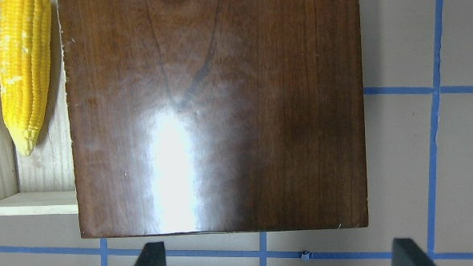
the corn at <23, 3> left-right offset: 237 mm left.
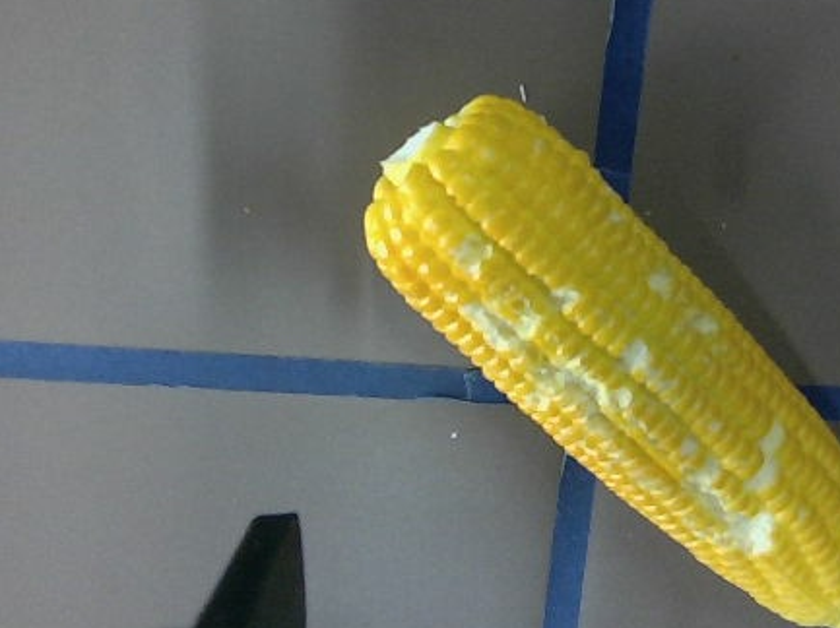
the corn at <497, 231> left-right offset: 13 mm left.
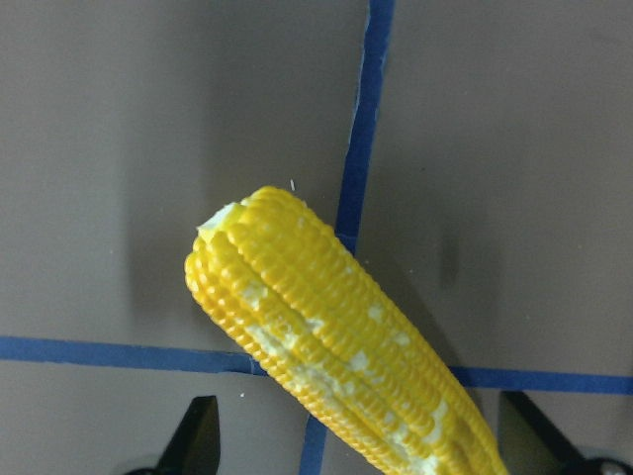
the corn at <269, 271> left-right offset: 27 mm left.
